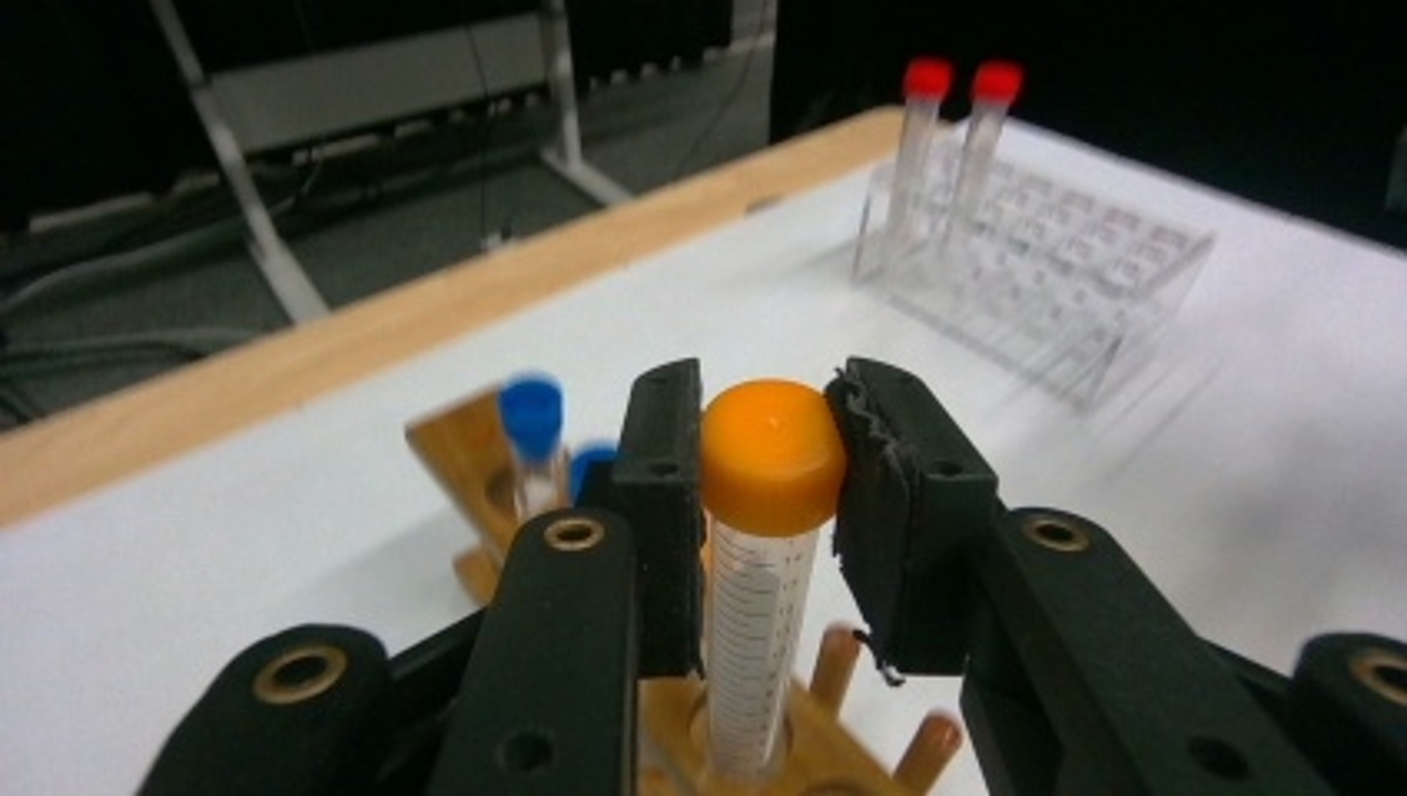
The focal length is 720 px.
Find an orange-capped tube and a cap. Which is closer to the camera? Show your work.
Orange-capped tube: pixel (768, 439), depth: about 8.8 cm
Cap: pixel (529, 396), depth: about 18.2 cm
Compare the depths: 8.8 < 18.2
Closer: orange-capped tube
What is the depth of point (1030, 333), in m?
0.38
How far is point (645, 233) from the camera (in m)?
0.52
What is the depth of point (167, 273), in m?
1.55
